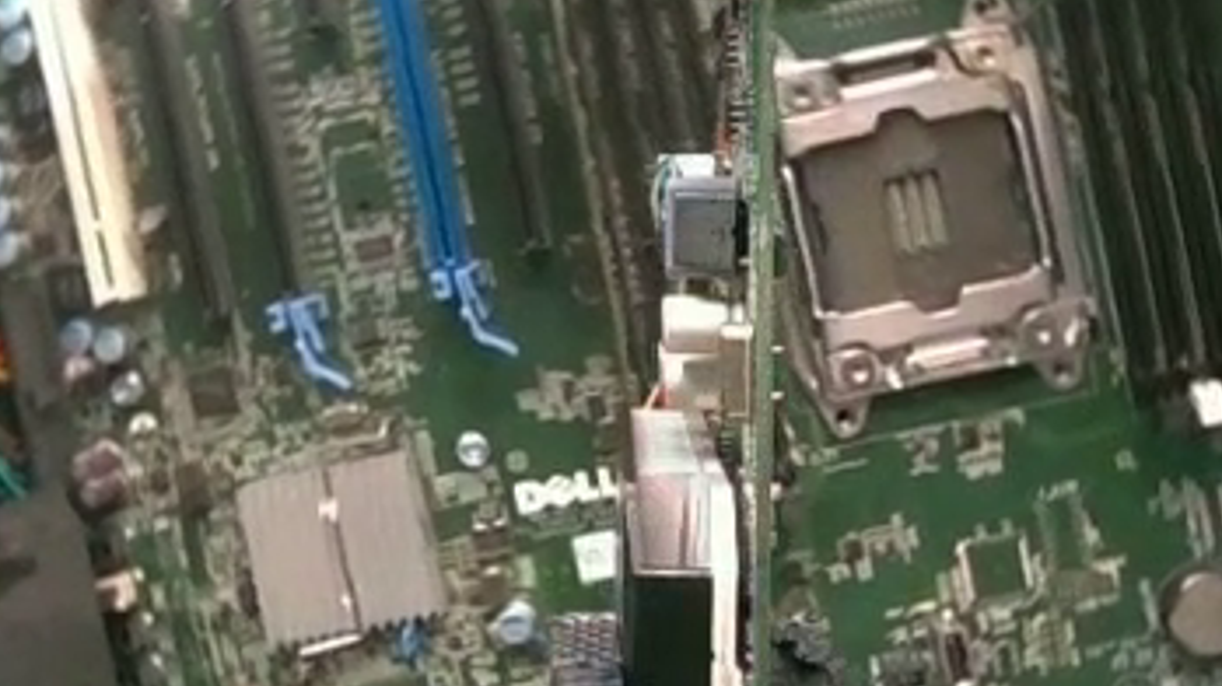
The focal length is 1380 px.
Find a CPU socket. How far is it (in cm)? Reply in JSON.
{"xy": [933, 222], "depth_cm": 34.4}
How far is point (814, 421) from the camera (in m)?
0.346
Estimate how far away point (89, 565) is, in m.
0.322
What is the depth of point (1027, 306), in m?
0.343
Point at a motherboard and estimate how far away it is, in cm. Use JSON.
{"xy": [341, 124], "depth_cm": 34.6}
